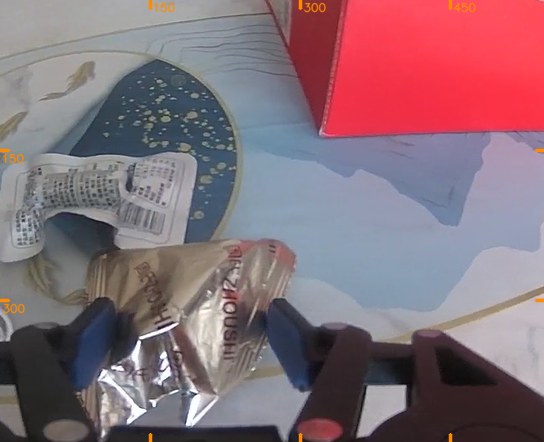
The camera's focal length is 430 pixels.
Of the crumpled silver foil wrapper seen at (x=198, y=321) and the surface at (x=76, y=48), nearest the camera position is the crumpled silver foil wrapper seen at (x=198, y=321).
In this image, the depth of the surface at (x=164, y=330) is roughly 133 millimeters.
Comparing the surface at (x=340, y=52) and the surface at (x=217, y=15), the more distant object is the surface at (x=217, y=15).
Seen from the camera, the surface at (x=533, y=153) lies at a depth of 267 millimeters.
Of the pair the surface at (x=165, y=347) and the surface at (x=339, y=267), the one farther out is the surface at (x=339, y=267).
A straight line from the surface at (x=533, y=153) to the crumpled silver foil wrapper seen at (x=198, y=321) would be 263 millimeters long.
